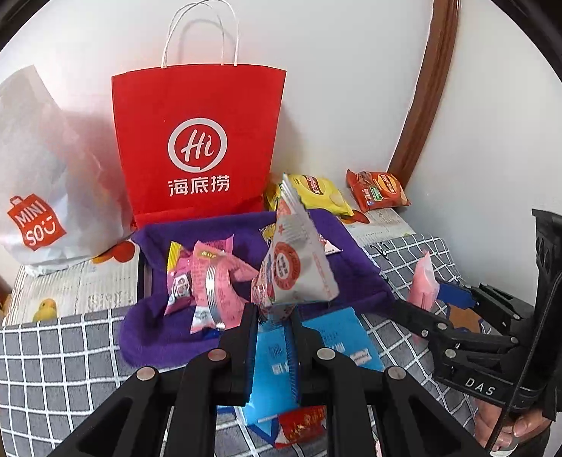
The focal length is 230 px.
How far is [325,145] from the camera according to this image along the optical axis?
51.7 centimetres

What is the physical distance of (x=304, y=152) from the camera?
1.665 ft

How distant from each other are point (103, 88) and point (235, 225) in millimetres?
338

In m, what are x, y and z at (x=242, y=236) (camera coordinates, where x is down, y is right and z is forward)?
(0.012, -0.064, 0.382)

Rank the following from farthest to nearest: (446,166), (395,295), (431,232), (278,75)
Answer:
(431,232), (446,166), (395,295), (278,75)

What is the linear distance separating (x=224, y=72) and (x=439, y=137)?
1.907 ft

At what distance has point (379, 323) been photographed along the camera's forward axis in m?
0.302

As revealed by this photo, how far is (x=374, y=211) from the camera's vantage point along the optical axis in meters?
0.557

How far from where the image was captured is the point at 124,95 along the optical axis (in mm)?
201

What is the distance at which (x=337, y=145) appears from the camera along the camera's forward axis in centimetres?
53.3

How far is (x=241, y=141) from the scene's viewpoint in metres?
0.316

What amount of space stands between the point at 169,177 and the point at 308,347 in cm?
31.2

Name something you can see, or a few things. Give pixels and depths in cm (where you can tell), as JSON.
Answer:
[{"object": "purple fuzzy cloth", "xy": [220, 230], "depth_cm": 37.0}, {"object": "orange logo", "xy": [36, 223]}, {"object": "flat blue packet", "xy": [334, 340], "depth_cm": 21.2}]

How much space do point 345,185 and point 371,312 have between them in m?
0.393

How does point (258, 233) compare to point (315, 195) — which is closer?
point (258, 233)

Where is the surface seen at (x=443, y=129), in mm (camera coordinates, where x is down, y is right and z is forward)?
(-287, 451, 489)

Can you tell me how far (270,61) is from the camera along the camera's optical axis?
34.4 cm

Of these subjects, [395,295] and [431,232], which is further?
[431,232]
